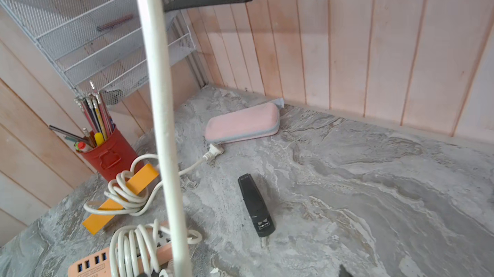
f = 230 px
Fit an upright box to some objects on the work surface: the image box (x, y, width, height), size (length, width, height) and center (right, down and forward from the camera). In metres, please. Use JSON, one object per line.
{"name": "black handheld device", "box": [238, 174, 37, 64], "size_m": [0.098, 0.029, 0.044], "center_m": [0.012, 0.100, 0.377]}

